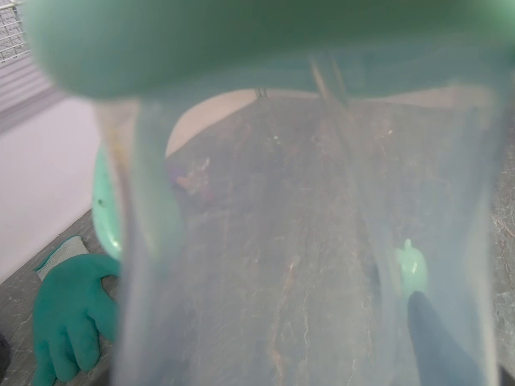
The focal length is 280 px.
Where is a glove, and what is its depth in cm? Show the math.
Location: (74, 307)
Edges: (71, 379), (78, 255)
Apparent size = sqrt((78 - 71)**2 + (379 - 255)**2) = 124 px
Physical size ~ 14.7 cm
Distance from the camera = focal length * physical size / apparent size = 280 * 14.7 / 124 = 33.2 cm
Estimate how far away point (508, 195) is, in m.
0.377
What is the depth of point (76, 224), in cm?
48.4
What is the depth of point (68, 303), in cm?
34.9
